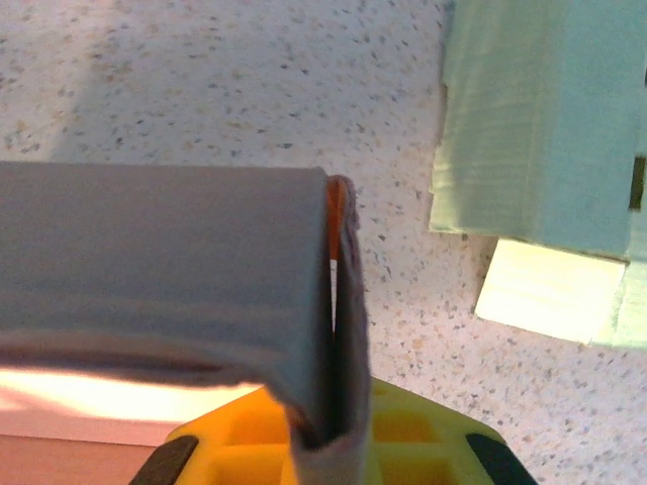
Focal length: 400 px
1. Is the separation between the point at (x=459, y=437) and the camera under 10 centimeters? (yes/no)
yes
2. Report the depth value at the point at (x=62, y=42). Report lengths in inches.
6.0 inches, roughly.
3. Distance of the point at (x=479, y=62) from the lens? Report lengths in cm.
14.8 centimeters, roughly.
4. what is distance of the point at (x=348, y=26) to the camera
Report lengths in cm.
Maybe 16.1 centimeters.
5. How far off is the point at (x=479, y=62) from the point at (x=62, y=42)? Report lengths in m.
Close to 0.160 meters.
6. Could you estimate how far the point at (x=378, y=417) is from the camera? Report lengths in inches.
2.8 inches from the camera.
